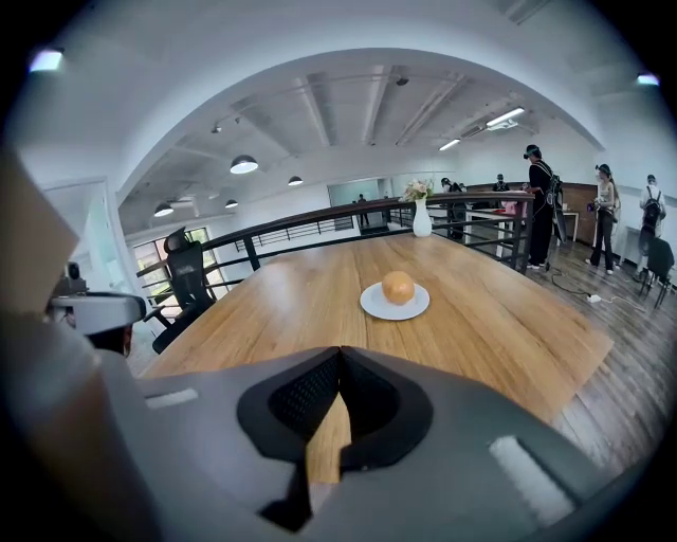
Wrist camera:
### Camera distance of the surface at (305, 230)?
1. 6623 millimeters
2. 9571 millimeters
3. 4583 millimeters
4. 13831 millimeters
1.

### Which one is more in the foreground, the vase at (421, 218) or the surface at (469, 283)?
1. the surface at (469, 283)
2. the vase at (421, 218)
1.

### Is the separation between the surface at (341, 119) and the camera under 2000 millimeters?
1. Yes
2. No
2.

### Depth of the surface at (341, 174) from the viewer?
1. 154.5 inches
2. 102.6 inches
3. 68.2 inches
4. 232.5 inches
4.

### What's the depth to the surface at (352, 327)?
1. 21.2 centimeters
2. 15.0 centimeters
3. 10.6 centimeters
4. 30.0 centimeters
4.

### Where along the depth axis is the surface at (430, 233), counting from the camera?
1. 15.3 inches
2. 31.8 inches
2.

